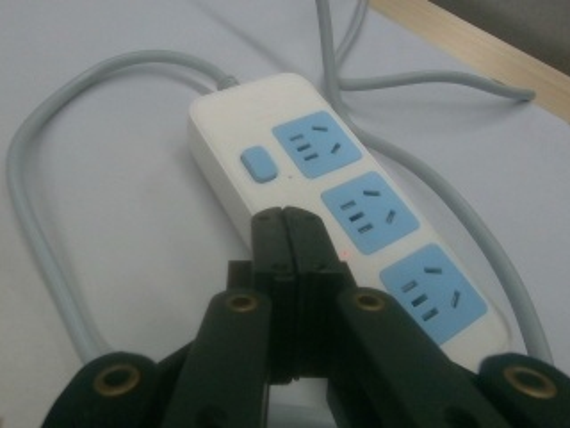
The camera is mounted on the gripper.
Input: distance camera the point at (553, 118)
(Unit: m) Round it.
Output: Around 0.29 m.
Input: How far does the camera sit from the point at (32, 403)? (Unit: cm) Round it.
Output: About 14 cm.
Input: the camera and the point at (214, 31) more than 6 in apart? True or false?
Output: True
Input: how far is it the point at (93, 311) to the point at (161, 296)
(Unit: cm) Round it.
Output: Approximately 3 cm.
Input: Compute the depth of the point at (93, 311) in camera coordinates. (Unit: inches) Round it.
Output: 6 in from the camera.
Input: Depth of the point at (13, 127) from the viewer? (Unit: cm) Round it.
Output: It's roughly 19 cm from the lens.
